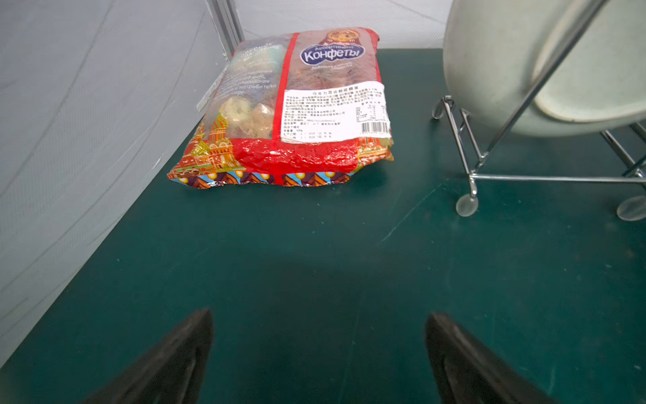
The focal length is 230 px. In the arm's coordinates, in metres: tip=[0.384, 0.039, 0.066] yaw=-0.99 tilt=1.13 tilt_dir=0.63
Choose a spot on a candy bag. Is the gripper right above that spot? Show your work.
Candy bag: at (289, 104)
Going straight down, the gripper lands at: (329, 342)
Offset right in the image ~ -0.030 m
Offset up in the image ~ 0.180 m
Image right, in the arm's axes = (cos(yaw), sin(yaw)) = (cos(-0.99), sin(-0.99)) = (0.549, -0.836)
Image up, in the arm's axes = (-sin(yaw), cos(yaw)) = (0.836, 0.549)
Move = offset right * image right + offset up * image up = -0.030 * (0.549, -0.836) + 0.180 * (0.836, 0.549) = (0.134, 0.124) m
New position = tip + move = (0.384, 0.039) + (0.134, 0.124) = (0.518, 0.163) m
Length of the move = sqrt(0.134**2 + 0.124**2) = 0.183 m
Lined up (within 0.02 m)? 0.183 >= 0.02, so no
